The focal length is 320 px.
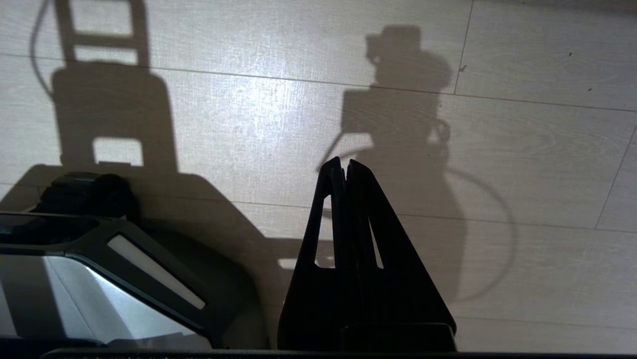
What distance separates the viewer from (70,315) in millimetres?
297

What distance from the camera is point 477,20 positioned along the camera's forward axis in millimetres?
452

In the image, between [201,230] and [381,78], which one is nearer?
[381,78]

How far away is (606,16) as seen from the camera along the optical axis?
0.45m

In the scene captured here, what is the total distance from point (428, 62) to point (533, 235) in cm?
35.1

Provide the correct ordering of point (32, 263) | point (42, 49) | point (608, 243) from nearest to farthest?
point (32, 263) < point (42, 49) < point (608, 243)

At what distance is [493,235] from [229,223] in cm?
45.2

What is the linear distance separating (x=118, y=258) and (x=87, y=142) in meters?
0.29

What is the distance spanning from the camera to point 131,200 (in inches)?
20.33

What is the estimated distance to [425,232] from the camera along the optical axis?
0.55 m

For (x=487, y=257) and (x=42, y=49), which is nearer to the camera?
(x=42, y=49)

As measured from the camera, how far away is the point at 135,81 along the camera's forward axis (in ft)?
1.56

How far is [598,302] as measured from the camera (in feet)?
1.96

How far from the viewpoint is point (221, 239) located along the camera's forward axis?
552mm

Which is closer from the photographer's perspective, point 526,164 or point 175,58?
point 175,58

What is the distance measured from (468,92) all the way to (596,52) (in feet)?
0.61

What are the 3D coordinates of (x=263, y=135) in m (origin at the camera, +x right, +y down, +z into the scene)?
(-0.089, -0.067, 0.500)

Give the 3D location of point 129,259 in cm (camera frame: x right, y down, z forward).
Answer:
(-18.8, 7.9, 31.5)

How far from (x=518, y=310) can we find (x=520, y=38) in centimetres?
47.7

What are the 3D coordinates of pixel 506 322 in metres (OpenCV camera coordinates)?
(0.352, 0.274, 0.610)

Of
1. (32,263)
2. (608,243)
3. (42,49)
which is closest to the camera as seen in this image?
(32,263)

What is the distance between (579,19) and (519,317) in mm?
511

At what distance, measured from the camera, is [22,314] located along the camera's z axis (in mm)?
298
